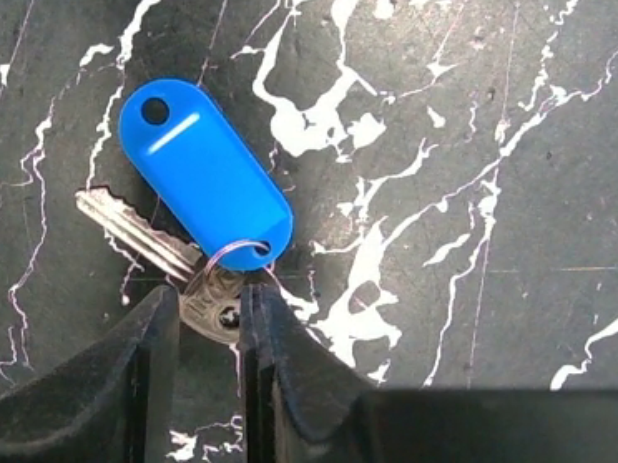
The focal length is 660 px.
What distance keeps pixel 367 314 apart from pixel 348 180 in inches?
1.40

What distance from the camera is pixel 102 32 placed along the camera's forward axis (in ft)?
0.434

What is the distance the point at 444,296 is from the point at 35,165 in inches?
4.00

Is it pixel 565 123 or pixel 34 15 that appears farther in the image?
pixel 565 123

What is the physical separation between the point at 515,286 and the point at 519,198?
23mm

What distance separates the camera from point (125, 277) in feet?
0.507

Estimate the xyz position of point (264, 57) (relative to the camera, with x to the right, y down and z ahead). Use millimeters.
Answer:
(-10, -37, 138)

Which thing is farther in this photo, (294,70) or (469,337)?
(469,337)

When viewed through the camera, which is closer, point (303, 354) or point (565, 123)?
point (303, 354)

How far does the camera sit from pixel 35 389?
83 millimetres

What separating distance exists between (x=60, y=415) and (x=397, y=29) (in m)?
0.103

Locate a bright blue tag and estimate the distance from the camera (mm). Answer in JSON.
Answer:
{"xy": [206, 165], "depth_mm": 136}

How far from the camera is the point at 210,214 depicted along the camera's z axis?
0.140 meters

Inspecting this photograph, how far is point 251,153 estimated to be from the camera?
5.67 inches

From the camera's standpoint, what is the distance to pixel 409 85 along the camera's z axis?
14.3cm

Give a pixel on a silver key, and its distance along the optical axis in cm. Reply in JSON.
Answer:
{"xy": [135, 234], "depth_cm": 14.9}

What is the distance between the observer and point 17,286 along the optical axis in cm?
15.2

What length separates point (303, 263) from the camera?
0.157m

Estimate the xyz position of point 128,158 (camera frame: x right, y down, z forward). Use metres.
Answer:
(-0.040, -0.016, 0.143)
